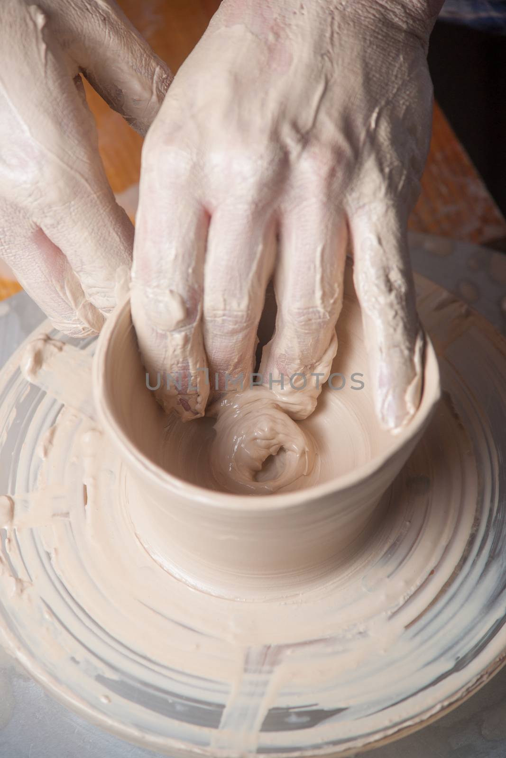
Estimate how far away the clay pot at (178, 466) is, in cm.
44.6
